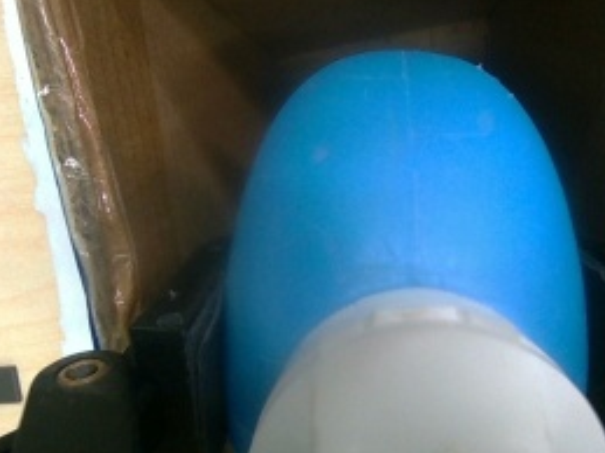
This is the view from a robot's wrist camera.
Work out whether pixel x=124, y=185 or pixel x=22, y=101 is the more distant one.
Pixel x=22, y=101.
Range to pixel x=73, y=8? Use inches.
About 3 inches.
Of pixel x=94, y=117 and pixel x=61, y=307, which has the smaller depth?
Pixel x=94, y=117.
